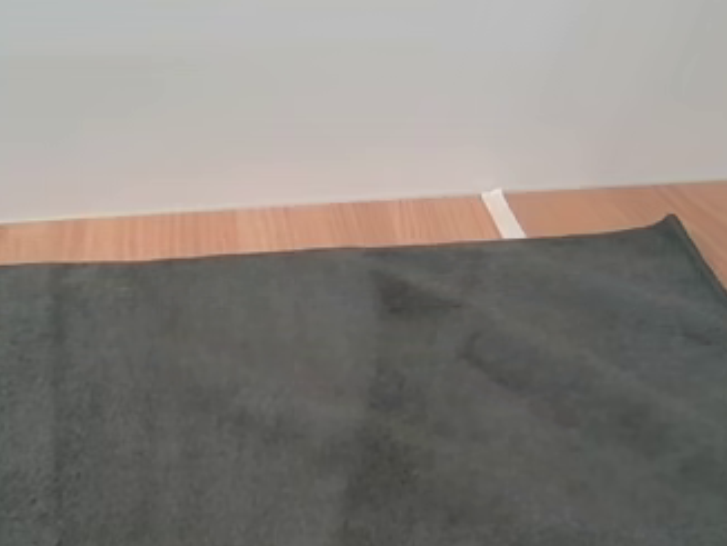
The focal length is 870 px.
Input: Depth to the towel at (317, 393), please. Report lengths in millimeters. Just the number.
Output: 342
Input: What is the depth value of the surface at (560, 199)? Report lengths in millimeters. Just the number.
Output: 495
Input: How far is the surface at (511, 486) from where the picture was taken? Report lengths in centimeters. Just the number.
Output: 29.9
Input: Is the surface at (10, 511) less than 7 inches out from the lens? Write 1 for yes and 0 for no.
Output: 0
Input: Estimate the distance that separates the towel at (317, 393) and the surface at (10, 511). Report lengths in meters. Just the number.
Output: 0.123
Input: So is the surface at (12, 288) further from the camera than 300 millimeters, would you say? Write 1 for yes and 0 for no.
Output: 1
